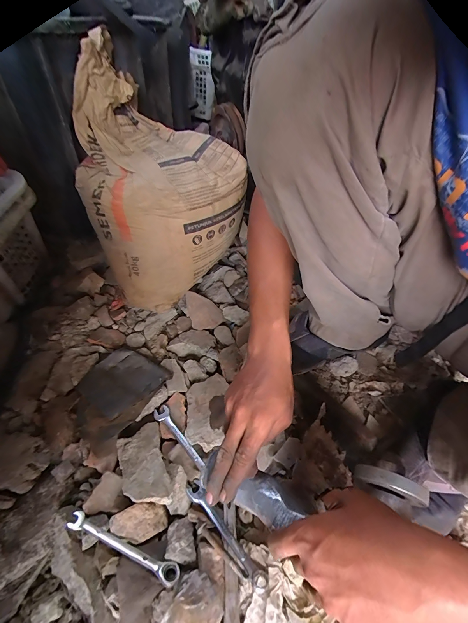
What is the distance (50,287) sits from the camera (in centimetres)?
59.4

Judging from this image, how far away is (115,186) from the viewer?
0.455 m

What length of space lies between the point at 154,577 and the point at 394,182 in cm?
47.1

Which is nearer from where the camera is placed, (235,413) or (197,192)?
(235,413)

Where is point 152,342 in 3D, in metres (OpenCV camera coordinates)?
(-0.162, 0.061, 0.558)

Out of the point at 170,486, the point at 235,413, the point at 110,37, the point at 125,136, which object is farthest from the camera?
the point at 125,136

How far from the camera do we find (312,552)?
21.8 centimetres

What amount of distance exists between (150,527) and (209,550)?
8.1 centimetres

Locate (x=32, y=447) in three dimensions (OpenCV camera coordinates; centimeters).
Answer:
(-28.4, 19.1, 39.5)

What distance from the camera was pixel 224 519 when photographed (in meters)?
0.369

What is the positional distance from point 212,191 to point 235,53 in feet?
1.199

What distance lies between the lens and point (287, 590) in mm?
324

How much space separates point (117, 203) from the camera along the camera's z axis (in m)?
0.449

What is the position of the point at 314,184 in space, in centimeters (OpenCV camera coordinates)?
(5.8, -9.2, 20.3)

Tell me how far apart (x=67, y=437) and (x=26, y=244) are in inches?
12.63

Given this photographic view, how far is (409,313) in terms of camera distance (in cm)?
37.3

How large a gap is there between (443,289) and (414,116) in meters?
0.211

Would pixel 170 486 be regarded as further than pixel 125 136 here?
No

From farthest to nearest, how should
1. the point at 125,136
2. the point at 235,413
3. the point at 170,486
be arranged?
the point at 125,136, the point at 170,486, the point at 235,413

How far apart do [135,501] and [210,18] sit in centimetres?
83.1

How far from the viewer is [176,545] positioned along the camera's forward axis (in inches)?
13.56

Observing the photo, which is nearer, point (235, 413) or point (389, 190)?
point (389, 190)

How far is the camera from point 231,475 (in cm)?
29.8
